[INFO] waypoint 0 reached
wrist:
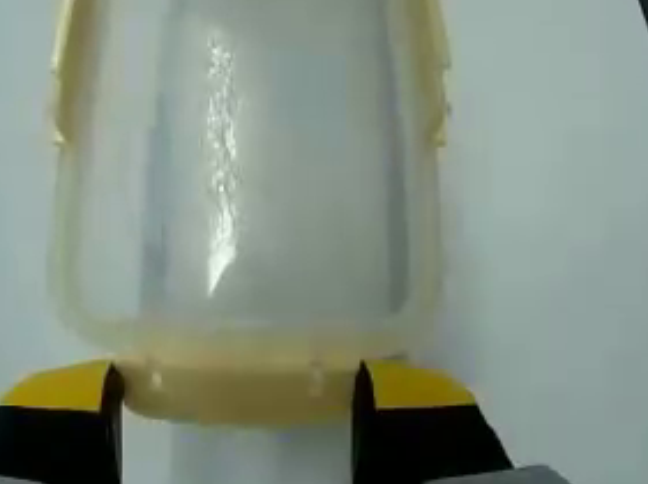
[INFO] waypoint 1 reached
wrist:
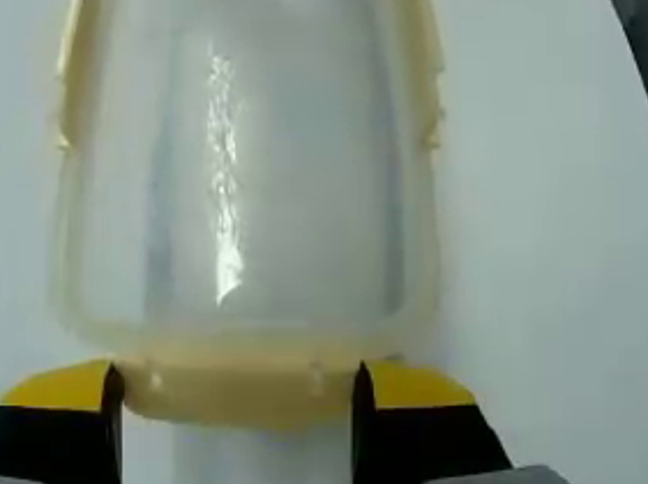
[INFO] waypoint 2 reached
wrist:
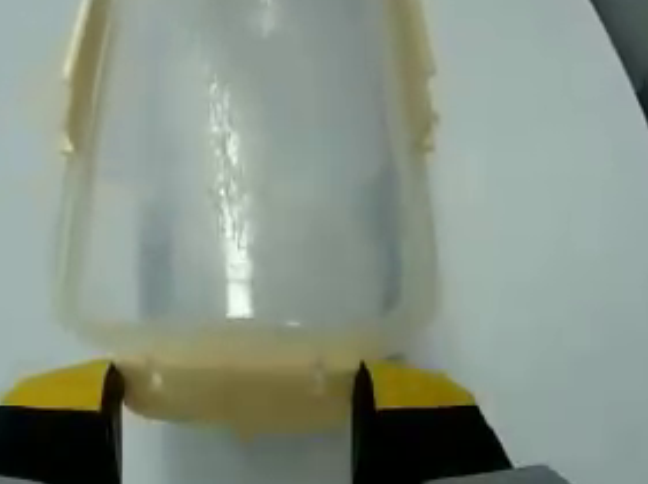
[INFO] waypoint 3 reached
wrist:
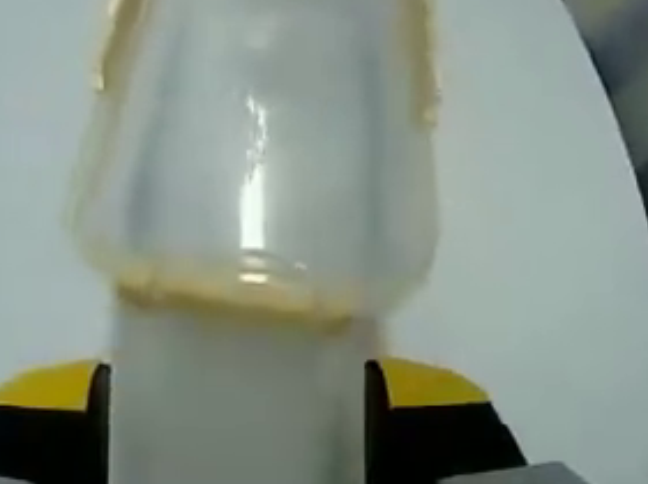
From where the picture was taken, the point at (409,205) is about 0.22 m away.
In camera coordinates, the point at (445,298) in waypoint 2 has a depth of 0.21 m.
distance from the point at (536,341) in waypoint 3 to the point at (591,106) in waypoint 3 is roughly 0.15 m
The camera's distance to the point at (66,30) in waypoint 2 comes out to 0.25 m.
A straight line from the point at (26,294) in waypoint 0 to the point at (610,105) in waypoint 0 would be 0.30 m long.
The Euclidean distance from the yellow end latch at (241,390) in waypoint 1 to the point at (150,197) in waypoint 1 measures 0.10 m.
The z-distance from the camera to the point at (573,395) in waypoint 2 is 0.20 m.
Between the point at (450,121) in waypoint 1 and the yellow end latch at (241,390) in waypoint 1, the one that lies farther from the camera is the point at (450,121) in waypoint 1.
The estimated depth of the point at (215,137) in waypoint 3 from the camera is 0.22 m.
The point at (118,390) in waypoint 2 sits 0.10 m from the camera.
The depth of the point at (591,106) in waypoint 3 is 0.26 m.
